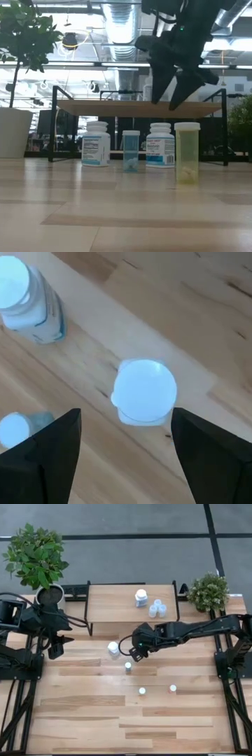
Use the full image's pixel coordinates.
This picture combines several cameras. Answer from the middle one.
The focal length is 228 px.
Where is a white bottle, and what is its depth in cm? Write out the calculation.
Pixel: (144, 389)
Opposite edges: (112, 392), (176, 392)
Span in pixels = 176 - 112 = 64 px
Physical span ≈ 3.9 cm
Depth = focal length * physical span / span in pixels = 228 * 3.9 / 64 = 13.9 cm
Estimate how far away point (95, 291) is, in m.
0.24
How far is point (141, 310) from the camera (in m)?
0.23
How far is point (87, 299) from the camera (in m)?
0.24
